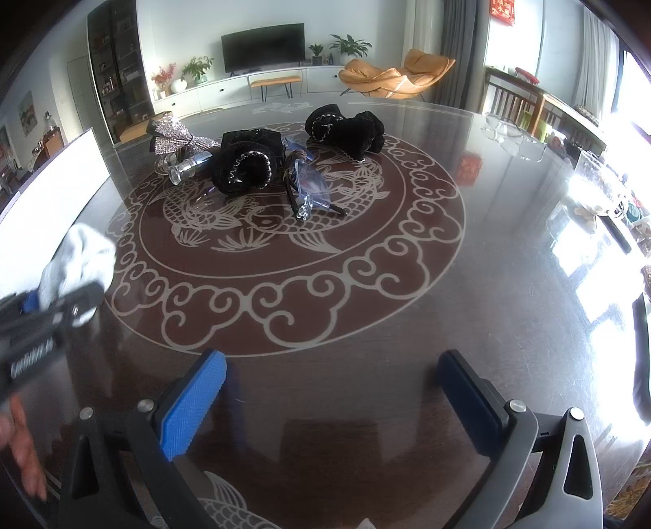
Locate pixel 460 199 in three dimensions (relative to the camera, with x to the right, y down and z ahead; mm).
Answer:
(122, -74, 201)

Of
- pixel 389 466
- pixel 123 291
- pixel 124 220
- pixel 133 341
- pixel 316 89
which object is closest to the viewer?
pixel 389 466

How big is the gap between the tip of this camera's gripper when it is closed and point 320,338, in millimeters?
10

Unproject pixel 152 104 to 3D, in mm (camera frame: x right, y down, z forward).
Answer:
(-2117, -2086, 1876)

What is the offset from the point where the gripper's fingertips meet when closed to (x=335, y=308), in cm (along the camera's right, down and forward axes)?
(0.2, -2.1, 0.6)

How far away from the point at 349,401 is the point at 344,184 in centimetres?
17.2

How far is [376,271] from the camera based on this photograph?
15.0cm

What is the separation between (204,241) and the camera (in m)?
0.17

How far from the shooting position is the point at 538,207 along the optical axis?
0.683 feet

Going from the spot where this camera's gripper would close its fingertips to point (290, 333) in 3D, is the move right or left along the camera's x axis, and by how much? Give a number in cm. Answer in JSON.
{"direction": "left", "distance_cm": 2.1}

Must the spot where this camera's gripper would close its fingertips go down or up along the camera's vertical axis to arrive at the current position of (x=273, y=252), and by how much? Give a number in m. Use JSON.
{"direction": "up", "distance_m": 0.053}

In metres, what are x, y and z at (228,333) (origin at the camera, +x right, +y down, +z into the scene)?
(-0.054, 0.029, 0.126)

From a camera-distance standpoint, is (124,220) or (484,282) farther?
(124,220)

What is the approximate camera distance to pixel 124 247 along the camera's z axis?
0.17 meters

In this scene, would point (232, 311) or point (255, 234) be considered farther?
point (255, 234)

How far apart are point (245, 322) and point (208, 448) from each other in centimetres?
7.1

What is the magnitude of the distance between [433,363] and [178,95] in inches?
130.63

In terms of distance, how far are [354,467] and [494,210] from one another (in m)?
0.23

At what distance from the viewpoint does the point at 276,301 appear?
13.8cm

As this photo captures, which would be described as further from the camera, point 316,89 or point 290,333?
point 316,89

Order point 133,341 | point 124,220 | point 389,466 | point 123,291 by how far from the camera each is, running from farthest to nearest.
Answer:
point 124,220, point 123,291, point 133,341, point 389,466

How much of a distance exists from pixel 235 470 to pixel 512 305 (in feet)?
0.61

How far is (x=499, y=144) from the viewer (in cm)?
32.3

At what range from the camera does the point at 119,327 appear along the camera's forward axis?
0.405ft

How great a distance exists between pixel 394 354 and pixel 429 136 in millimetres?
319

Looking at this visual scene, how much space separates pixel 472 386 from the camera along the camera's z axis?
7.7 cm

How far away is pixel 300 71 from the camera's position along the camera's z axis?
76.83 inches
